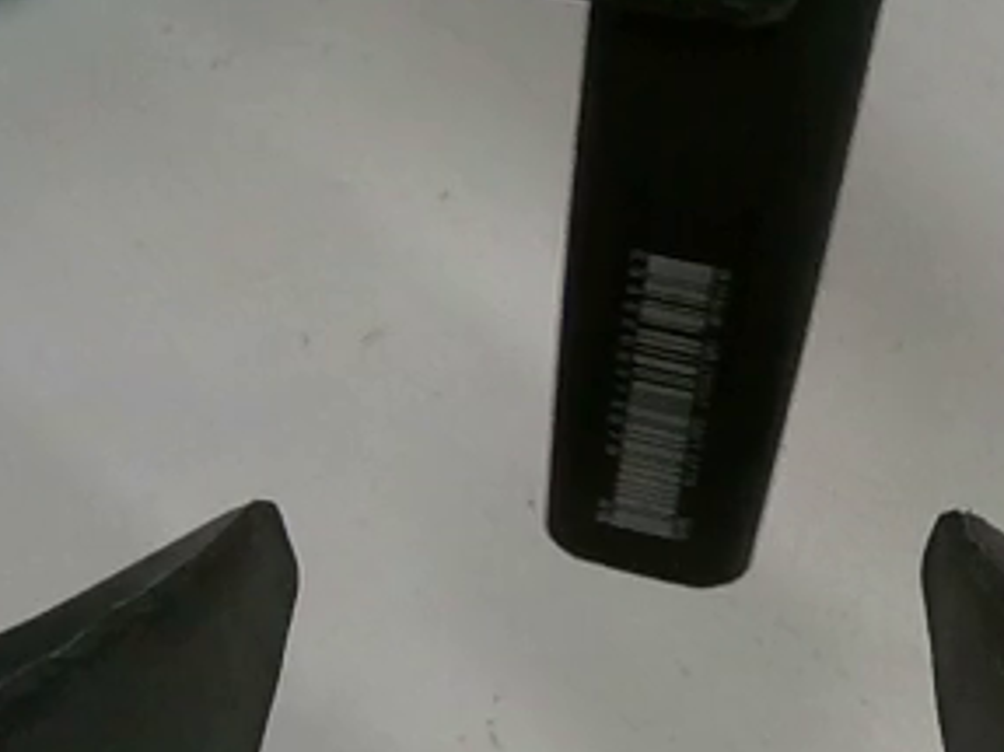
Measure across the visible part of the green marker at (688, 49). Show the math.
Physical span ≈ 2.6 cm
Edge pixels: (593, 27), (863, 89)
Apparent span = √((863 - 593)² + (89 - 27)²) = 277 px
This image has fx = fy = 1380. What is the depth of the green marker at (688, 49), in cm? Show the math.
Depth = focal length · physical span / apparent span = 1380 · 2.6 / 277 = 13.0 cm
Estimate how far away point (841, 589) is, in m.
0.324
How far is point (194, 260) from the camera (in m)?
0.389
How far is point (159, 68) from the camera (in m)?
0.418
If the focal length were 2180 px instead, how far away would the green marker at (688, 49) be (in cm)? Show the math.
Depth = focal length · physical span / apparent span = 2180 · 2.6 / 277 = 20.5 cm
